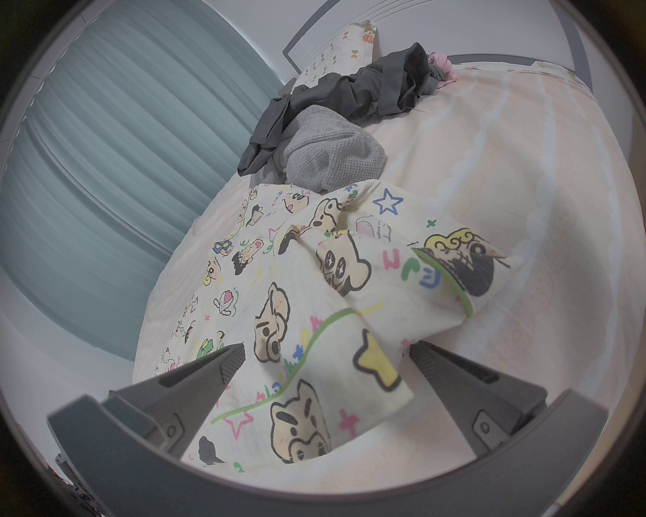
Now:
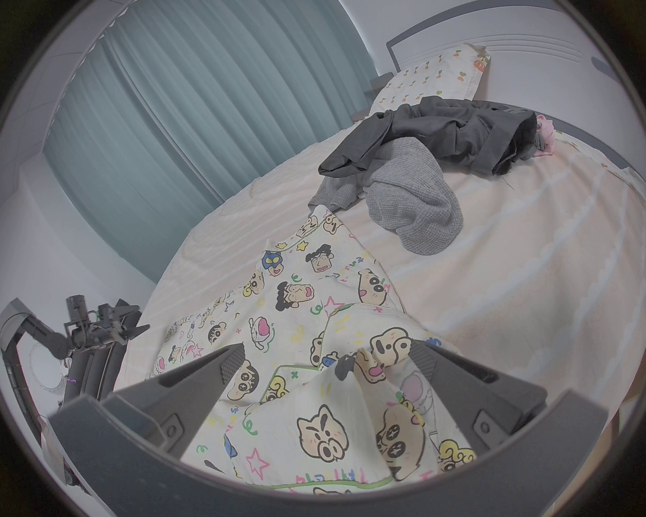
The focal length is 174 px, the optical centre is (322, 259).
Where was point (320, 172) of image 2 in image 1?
[240, 173]
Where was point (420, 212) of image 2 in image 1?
[331, 148]
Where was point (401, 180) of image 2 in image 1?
[307, 137]
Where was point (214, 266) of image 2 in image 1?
[173, 312]
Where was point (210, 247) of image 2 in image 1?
[168, 298]
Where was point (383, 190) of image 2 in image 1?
[295, 155]
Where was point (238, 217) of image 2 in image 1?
[186, 258]
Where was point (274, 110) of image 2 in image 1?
[195, 147]
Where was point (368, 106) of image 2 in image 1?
hidden
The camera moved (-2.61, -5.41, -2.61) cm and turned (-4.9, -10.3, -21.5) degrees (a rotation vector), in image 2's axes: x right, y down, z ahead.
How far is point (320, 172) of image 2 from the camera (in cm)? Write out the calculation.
Match in image 1: (240, 173)
Lens distortion: too large to triangulate
Depth ~ 32.4 cm
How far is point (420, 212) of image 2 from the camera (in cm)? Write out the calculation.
Match in image 1: (331, 148)
Lens distortion: too large to triangulate
Depth ~ 15.7 cm
